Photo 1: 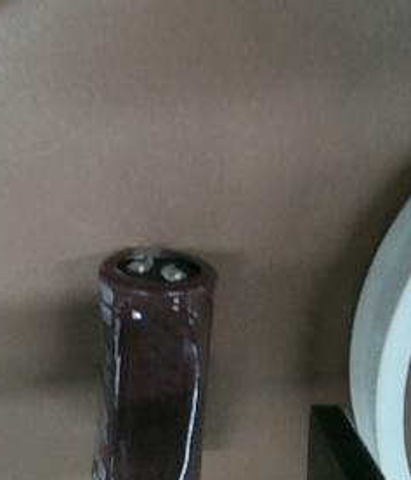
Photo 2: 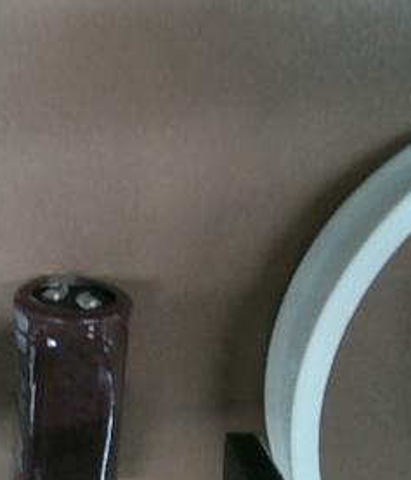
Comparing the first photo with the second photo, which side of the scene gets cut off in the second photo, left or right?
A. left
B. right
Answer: A
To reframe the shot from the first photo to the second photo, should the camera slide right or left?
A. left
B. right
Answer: B
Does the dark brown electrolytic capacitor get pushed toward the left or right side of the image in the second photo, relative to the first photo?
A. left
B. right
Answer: A
